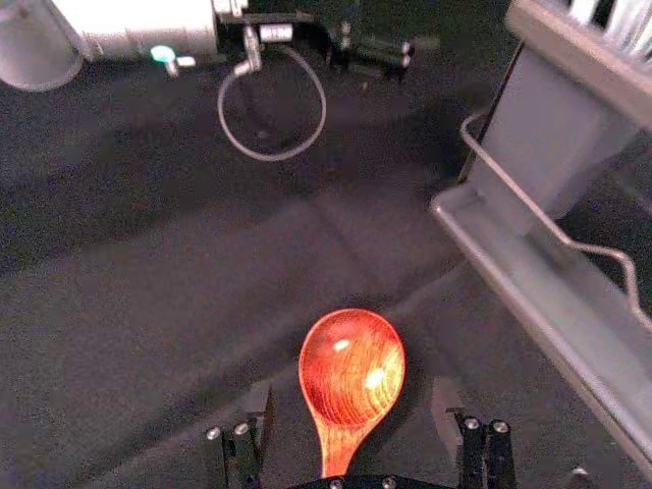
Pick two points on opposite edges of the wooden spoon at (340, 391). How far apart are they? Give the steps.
Physical span ≈ 5.7 cm
Opposite edges: (307, 400), (403, 377)
Span in pixels = √((403 - 307)² + (400 - 377)²) = 99 px
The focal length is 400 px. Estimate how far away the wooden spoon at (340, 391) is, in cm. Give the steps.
Distance = focal length × physical span / span in pixels = 400 × 5.7 / 99 = 23.0 cm
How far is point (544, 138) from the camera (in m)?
0.212
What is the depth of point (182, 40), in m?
0.250
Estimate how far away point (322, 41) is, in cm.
27.6
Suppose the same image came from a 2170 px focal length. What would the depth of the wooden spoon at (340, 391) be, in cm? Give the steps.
Distance = focal length × physical span / span in pixels = 2170 × 5.7 / 99 = 124.9 cm
